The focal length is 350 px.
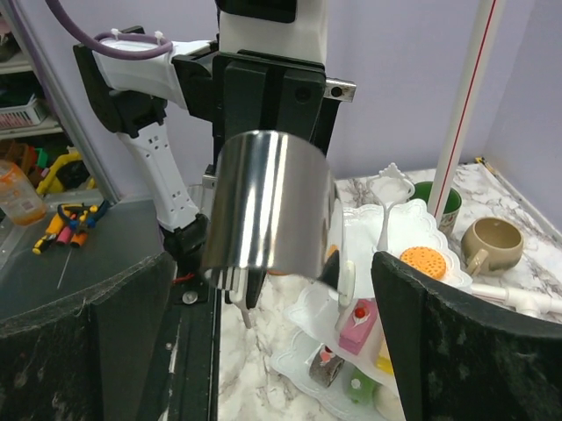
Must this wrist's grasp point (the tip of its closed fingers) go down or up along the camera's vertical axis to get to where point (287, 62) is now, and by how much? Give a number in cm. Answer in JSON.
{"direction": "up", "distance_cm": 10.0}

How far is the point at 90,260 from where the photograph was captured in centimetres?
78.1

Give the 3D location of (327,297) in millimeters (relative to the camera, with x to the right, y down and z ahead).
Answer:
(65, 126, 513)

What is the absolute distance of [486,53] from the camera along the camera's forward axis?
367mm

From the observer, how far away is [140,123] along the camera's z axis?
1.641ft

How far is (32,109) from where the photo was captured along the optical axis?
7.048ft

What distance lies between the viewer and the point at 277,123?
0.180m

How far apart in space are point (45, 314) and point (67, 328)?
0.034 ft

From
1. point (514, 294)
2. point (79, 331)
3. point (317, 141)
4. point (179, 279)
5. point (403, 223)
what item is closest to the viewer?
point (79, 331)

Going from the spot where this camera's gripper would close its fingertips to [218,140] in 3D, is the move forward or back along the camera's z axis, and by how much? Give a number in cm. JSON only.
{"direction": "forward", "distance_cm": 6.3}

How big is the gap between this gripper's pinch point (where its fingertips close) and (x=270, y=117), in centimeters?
8.0

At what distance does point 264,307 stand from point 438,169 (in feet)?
1.287

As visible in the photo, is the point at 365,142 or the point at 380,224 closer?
the point at 380,224

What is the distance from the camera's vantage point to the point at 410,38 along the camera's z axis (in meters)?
0.751

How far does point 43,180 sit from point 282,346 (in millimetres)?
2264

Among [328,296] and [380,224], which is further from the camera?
[328,296]

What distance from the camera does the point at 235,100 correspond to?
178mm

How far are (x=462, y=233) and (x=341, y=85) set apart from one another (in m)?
0.684

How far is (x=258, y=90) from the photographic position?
0.570ft

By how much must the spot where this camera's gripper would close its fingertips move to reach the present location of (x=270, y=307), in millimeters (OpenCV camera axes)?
(-20, 161, 508)

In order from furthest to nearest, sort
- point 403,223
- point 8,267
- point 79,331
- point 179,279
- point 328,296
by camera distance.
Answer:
1. point 8,267
2. point 179,279
3. point 328,296
4. point 403,223
5. point 79,331

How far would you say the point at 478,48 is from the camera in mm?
363

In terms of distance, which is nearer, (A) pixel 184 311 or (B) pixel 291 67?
(B) pixel 291 67

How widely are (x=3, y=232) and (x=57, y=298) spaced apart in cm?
33.4

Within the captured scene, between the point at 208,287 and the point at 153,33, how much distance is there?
20.80 inches

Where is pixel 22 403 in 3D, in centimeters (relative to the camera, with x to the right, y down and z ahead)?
(-5.1, 3.7, 6.6)

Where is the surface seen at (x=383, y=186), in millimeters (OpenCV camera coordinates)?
(259, -69, 895)
